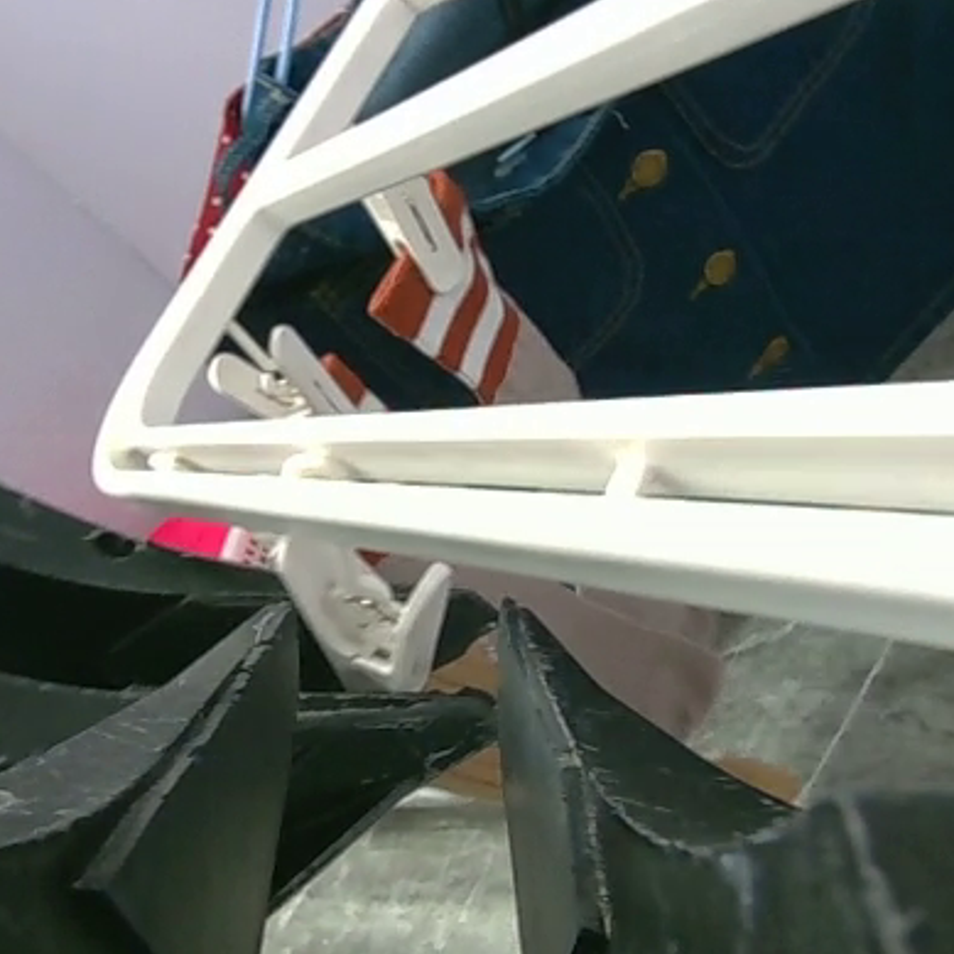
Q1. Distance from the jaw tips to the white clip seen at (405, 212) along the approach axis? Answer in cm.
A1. 15.1 cm

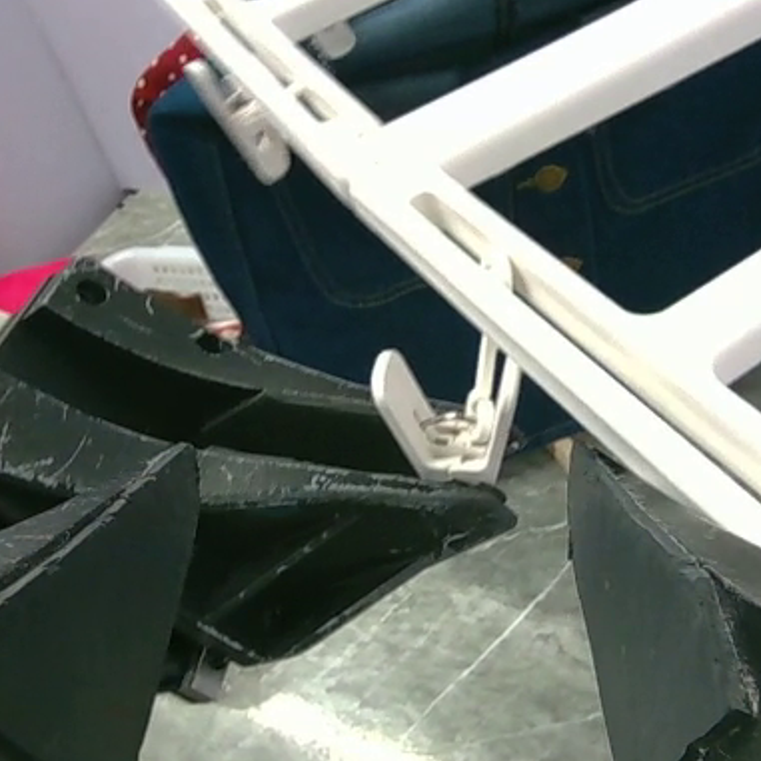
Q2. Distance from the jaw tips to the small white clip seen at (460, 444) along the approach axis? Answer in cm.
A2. 2.1 cm

